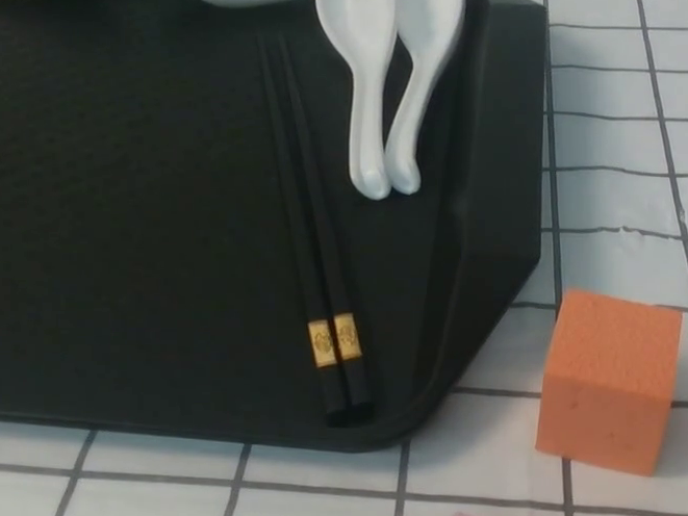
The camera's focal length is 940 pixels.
How far into the scene is the orange cube at column 609, row 381, counting from the camera (metres)?
Answer: The camera is 0.260 m from the orange cube at column 609, row 381.
Which object lies further away from the lens, the surface at column 327, row 272 or the surface at column 221, row 504?
Answer: The more distant is the surface at column 327, row 272.
How far is the surface at column 143, row 499 from me, looking through this camera (metres)?
Answer: I'd estimate 0.278 m.
